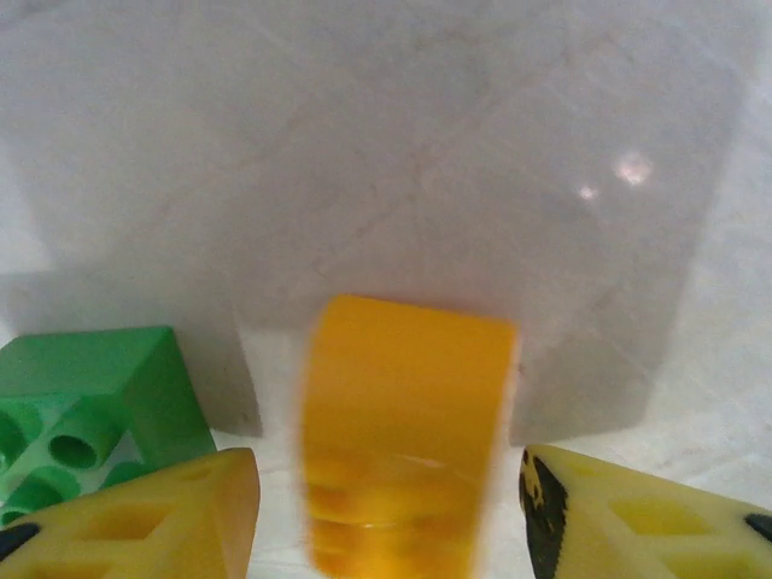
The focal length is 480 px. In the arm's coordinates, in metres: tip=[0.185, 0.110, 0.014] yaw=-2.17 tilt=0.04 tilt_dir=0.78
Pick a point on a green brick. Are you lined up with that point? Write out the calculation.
Green brick: at (85, 410)
Spot straight below the gripper: (387, 469)
Error right in the image ~ -0.045 m
Error up in the image ~ 0.025 m
Image right, in the arm's axes = (cos(yaw), sin(yaw)) = (cos(-2.17), sin(-2.17)) = (-0.564, -0.826)
Image up, in the arm's axes = (-sin(yaw), cos(yaw)) = (0.826, -0.564)
Move = error right * image right + error up * image up = -0.045 * (-0.564, -0.826) + 0.025 * (0.826, -0.564) = (0.046, 0.023) m
Target = tip + move = (0.185, 0.110) + (0.046, 0.023) = (0.231, 0.133) m
Length of the move = sqrt(0.046**2 + 0.023**2) = 0.051 m
Lined up (within 0.02 m)? 0.051 >= 0.02, so no
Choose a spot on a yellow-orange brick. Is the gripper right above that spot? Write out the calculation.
Yellow-orange brick: at (404, 410)
Spot straight below the gripper: (387, 469)
Error right in the image ~ 0.004 m
Error up in the image ~ 0.024 m
Image right, in the arm's axes = (cos(yaw), sin(yaw)) = (cos(-2.17), sin(-2.17)) = (-0.564, -0.826)
Image up, in the arm's axes = (-sin(yaw), cos(yaw)) = (0.826, -0.564)
Move = error right * image right + error up * image up = 0.004 * (-0.564, -0.826) + 0.024 * (0.826, -0.564) = (0.018, -0.017) m
Target = tip + move = (0.185, 0.110) + (0.018, -0.017) = (0.203, 0.093) m
Length of the move = sqrt(0.018**2 + (-0.017)**2) = 0.025 m
Lined up (within 0.02 m)? 0.025 >= 0.02, so no
